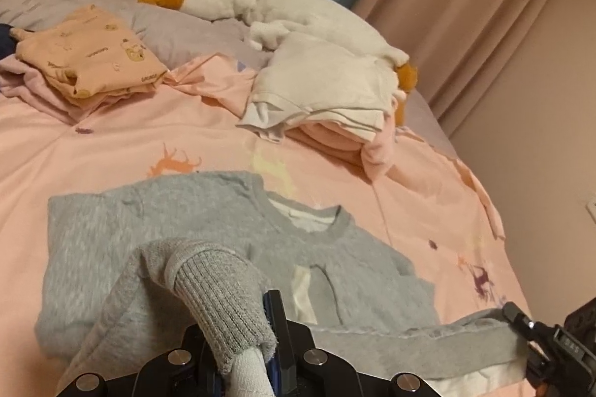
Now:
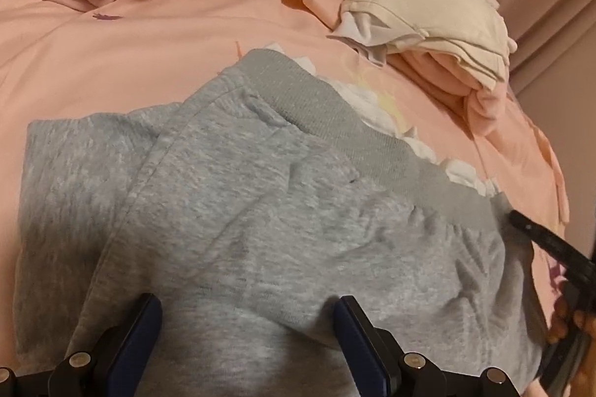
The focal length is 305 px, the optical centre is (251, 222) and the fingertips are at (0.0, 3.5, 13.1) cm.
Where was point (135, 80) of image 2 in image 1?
[102, 173]
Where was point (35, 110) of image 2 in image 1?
[51, 190]
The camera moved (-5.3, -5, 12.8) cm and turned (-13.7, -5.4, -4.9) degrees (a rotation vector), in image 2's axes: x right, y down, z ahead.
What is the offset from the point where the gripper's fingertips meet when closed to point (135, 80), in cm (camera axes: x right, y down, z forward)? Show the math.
Match in image 1: (102, 173)
Lens distortion: too large to triangulate
Depth by eye ≈ 16.0 cm
Right of the camera ≈ -7.0 cm
Down from the camera ≈ -8.6 cm
From the fingertips = (right, down, depth) − fingertips = (-7.0, -8.6, 16.0) − (0.0, 3.5, 13.1) = (-7.0, -12.1, 2.9) cm
Would the fingertips close on that exact spot? no
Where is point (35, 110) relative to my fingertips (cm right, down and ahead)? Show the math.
Match in image 1: (51, 190)
Lens distortion: too large to triangulate
Depth by eye ≈ 12.5 cm
Right of the camera ≈ -11.5 cm
Down from the camera ≈ -6.0 cm
From the fingertips = (right, down, depth) − fingertips = (-11.5, -6.0, 12.5) − (0.0, 3.5, 13.1) = (-11.5, -9.5, -0.6) cm
Would the fingertips close on that exact spot? no
